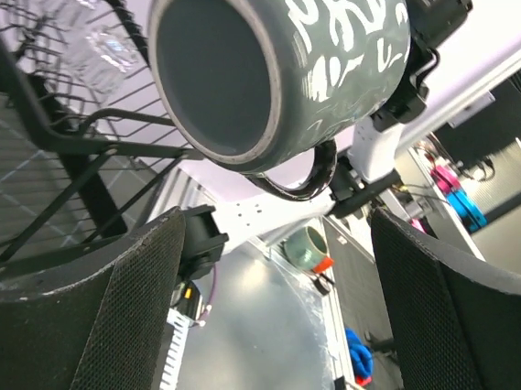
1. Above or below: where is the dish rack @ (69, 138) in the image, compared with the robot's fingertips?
above
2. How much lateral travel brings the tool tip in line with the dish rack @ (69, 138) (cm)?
left: 14.6 cm
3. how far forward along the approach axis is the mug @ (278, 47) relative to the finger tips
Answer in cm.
2.4 cm
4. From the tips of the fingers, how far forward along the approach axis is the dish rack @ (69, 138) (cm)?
9.6 cm
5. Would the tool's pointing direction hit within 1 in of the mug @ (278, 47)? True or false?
false
